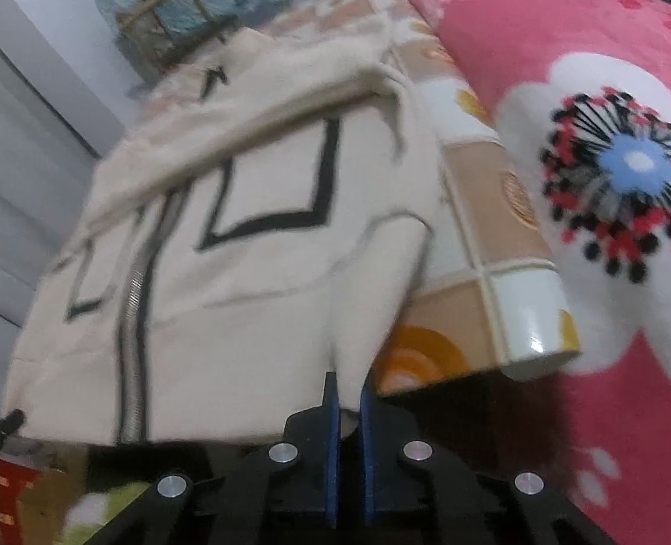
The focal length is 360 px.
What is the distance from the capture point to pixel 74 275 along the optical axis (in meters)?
0.372

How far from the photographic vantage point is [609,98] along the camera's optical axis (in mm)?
155

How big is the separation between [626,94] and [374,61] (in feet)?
0.641

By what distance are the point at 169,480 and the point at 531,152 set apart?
24.3 cm

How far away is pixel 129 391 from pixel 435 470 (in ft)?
0.858

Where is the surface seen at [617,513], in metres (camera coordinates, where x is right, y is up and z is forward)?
(0.126, -0.106, 0.096)

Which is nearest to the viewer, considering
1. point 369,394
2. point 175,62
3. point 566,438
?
point 369,394

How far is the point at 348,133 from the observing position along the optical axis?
0.903 ft

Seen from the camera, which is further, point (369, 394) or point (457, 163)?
point (457, 163)

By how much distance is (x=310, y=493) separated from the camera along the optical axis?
2.54 inches

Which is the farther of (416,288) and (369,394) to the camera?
(416,288)

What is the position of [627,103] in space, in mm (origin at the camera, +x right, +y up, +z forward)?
(176, 107, 148)

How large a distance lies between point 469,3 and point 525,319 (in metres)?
0.362

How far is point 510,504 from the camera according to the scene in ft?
0.181

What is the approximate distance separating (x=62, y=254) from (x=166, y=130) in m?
0.246

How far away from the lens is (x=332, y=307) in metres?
0.201

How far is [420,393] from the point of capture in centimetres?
16.4

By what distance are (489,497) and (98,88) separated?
2186mm

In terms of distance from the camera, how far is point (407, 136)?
20.7 cm

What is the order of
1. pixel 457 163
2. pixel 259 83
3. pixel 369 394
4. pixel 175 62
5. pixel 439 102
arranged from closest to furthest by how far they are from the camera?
pixel 369 394 → pixel 457 163 → pixel 439 102 → pixel 259 83 → pixel 175 62

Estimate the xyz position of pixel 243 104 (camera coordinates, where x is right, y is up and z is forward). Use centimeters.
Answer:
(-10.5, 19.2, 37.2)

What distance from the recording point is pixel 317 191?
25.1 cm

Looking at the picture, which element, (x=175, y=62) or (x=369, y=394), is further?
(x=175, y=62)
